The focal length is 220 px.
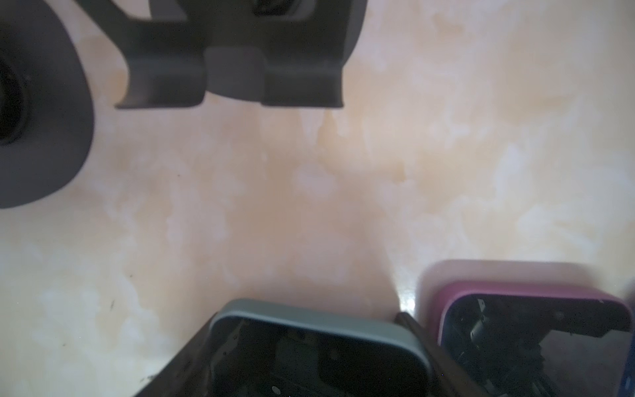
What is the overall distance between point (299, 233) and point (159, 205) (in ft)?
0.197

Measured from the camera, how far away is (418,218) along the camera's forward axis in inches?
3.59

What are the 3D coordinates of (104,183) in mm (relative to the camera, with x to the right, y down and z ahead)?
(-87, -6, 93)

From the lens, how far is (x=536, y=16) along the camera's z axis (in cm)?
8.1

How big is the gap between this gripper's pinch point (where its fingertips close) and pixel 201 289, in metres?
0.050

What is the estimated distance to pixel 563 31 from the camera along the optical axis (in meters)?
0.081

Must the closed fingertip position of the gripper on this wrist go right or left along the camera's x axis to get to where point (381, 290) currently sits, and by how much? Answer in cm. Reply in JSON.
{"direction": "right", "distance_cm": 3.0}

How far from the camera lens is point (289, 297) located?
9.7 cm

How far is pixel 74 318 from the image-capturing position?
3.98 inches

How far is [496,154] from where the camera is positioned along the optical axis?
0.286 ft

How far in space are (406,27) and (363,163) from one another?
49mm

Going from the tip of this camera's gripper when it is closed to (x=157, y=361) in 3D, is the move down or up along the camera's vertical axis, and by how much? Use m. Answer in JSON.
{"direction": "down", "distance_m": 0.020}

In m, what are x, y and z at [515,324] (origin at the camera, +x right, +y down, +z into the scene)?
(0.079, 0.046, 0.085)

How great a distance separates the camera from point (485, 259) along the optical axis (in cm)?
9.2

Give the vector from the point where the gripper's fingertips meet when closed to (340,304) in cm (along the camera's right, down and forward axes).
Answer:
(1.3, -0.7, 0.1)

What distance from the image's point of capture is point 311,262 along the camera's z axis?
95 millimetres

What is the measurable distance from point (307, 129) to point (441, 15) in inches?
2.47

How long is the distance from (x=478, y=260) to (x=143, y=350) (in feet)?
0.501

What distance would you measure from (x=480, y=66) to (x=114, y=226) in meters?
0.160

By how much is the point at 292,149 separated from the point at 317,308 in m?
0.065

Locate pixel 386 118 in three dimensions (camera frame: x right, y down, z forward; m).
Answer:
(0.030, -0.029, 0.087)

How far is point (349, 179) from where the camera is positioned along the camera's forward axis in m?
0.090
